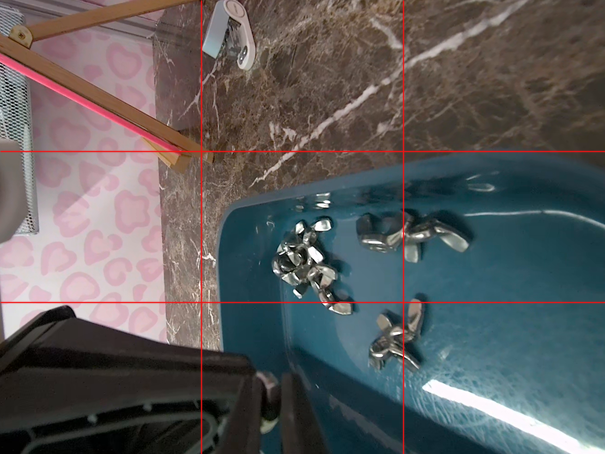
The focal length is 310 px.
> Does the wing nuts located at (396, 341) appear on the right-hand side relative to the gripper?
Yes.
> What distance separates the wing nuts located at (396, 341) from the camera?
Close to 18.2 cm.
